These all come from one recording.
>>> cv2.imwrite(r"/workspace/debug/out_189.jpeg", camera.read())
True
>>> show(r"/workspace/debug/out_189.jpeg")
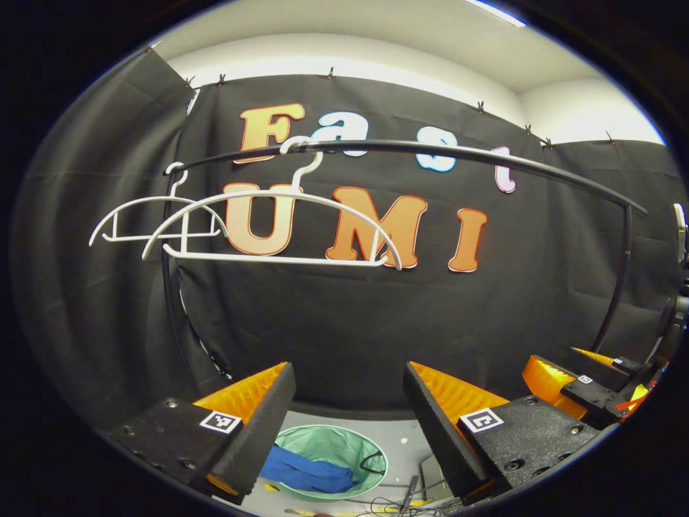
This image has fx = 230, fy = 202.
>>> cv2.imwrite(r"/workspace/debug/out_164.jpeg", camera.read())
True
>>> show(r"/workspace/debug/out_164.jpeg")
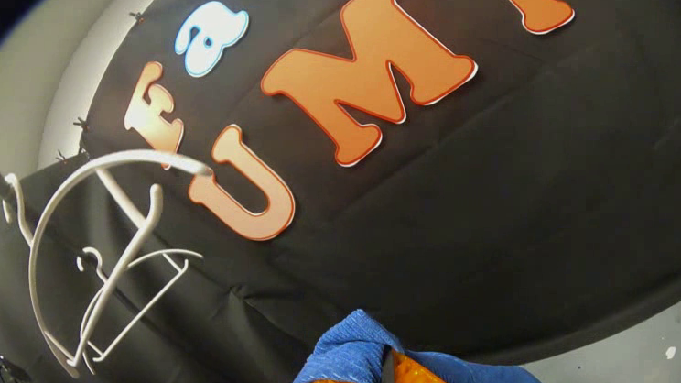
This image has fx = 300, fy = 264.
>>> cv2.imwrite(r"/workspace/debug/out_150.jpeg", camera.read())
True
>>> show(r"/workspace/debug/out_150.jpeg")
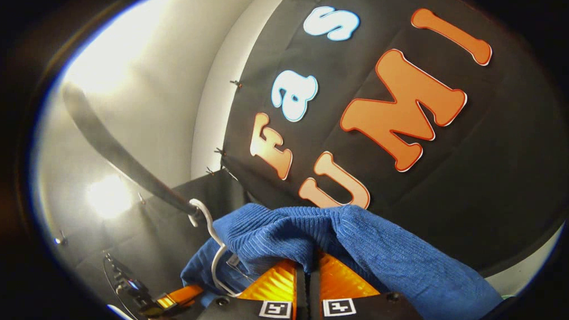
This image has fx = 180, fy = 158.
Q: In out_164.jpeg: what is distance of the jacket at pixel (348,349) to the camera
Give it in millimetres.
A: 118
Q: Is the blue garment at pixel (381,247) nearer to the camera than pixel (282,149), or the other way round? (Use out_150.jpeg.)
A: blue garment at pixel (381,247)
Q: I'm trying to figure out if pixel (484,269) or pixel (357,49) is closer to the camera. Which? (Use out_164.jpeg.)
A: pixel (357,49)
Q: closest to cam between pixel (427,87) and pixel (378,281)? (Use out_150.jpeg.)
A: pixel (378,281)
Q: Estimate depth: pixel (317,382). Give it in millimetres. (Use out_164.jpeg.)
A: 95
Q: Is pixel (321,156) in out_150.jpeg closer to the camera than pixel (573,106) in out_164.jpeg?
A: no
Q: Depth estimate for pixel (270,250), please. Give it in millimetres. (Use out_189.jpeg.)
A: 822
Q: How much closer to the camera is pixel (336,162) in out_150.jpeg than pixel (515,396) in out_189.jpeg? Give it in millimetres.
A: 115
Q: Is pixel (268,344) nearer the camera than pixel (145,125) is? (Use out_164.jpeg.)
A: no
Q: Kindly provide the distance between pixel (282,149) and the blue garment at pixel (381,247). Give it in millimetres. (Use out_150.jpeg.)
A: 743
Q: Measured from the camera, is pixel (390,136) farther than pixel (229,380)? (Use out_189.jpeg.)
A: no
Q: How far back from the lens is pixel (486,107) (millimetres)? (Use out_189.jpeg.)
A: 667
